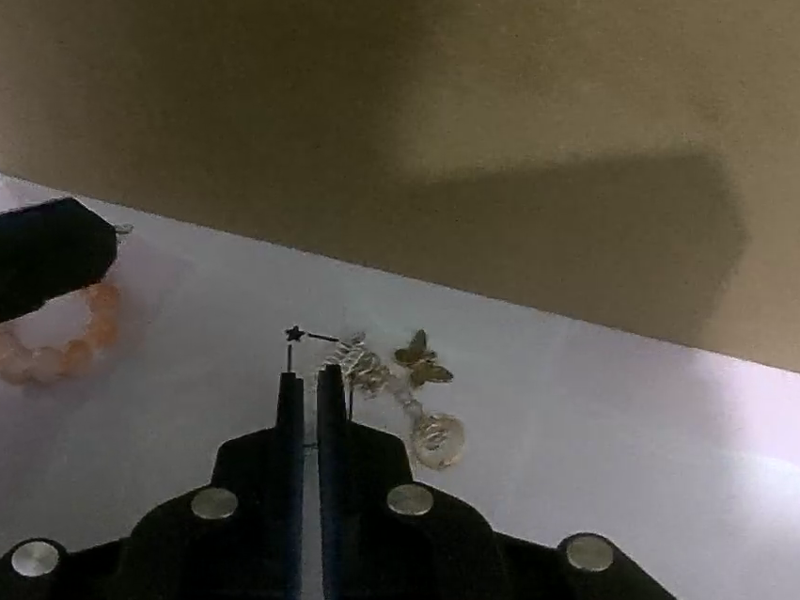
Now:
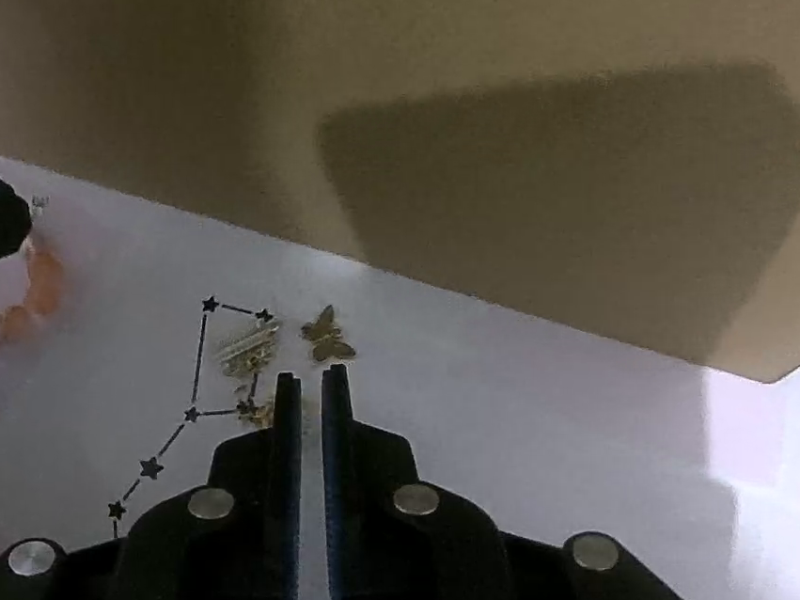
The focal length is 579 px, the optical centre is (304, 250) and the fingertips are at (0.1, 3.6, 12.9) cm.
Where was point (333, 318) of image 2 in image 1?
[426, 342]
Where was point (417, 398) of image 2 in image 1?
[516, 419]
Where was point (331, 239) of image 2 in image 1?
[416, 264]
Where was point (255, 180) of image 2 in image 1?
[324, 203]
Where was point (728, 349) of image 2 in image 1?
[790, 349]
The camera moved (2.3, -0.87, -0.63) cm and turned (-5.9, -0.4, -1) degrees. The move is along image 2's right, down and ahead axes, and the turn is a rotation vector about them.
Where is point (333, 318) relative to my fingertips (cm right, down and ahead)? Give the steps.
In image 1: (426, 342)
Lens distortion: small
Without the rotation = (426, 342) rotated by (5.9, 0.4, 1) degrees = (428, 284)
Shift in x = 428 − 333 = 95 px
Pixels from centre = 428 − 304 = 124 px
Depth = (focal length × move right − pixels from centre × move ahead) ÷ shift = (579 × 2.3 − 124 × (-0.63)) ÷ 95 = (1331.7 − (-78.12)) ÷ 95 = 1409.82 ÷ 95 = 14.8 cm
Right of the camera = (x − centre x) × depth ÷ focal length = (333 − 304) × 14.8 ÷ 579 = 0.7 cm
Down from the camera = (y − centre y) × depth ÷ focal length = (318 − 250) × 14.8 ÷ 579 = 1.7 cm
From the fingertips = (right, down, depth) − fingertips = (0.7, 1.7, 14.8) − (0.1, 3.6, 12.9) = (0.6, -1.9, 1.9) cm
Between the fingers? no
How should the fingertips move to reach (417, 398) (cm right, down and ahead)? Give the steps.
In image 1: (516, 419)
Lens distortion: too large to triangulate
Estimated depth ≈ 13.6 cm
Right of the camera ≈ 2.8 cm
Down from the camera ≈ 3.6 cm
From the fingertips = (right, down, depth) − fingertips = (2.8, 3.6, 13.6) − (0.1, 3.6, 12.9) = (2.7, 0.0, 0.7) cm
Between the fingers? maybe
